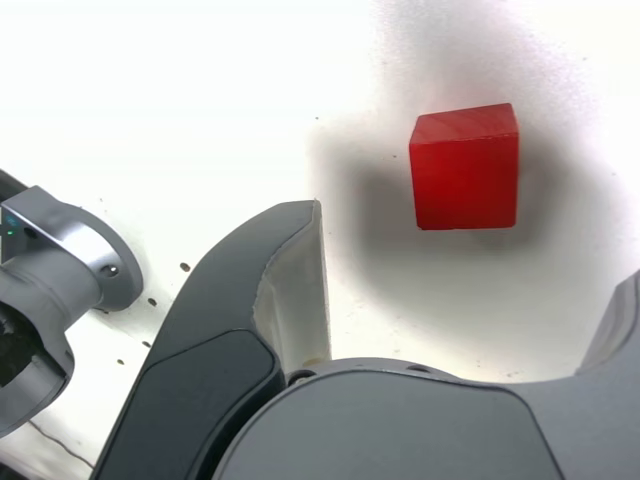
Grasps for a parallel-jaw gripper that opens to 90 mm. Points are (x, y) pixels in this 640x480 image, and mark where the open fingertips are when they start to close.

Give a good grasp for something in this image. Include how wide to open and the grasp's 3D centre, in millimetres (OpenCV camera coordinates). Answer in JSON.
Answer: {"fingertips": [[395, 163], [541, 150]], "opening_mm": 63, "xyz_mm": [67, -38, 178]}

